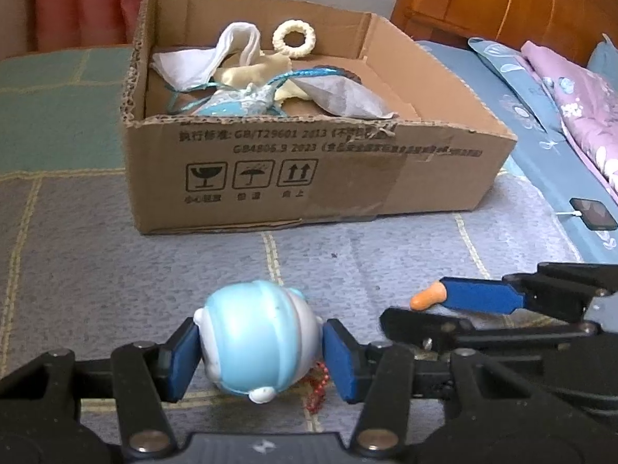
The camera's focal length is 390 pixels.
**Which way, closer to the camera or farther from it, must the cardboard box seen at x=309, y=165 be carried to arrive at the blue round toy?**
closer

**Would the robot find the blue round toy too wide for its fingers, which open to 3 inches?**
no

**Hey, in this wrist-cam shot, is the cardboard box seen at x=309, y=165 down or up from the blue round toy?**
up

